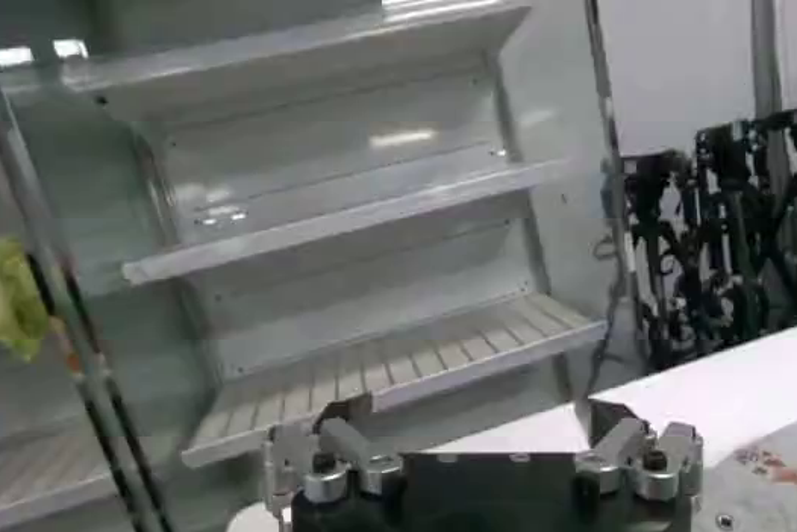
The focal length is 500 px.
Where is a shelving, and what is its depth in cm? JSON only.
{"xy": [409, 364], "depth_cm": 113.6}
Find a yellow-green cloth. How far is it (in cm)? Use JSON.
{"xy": [3, 316], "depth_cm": 81.1}
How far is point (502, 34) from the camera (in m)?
1.156
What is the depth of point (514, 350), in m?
1.065
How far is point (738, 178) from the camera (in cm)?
129.8
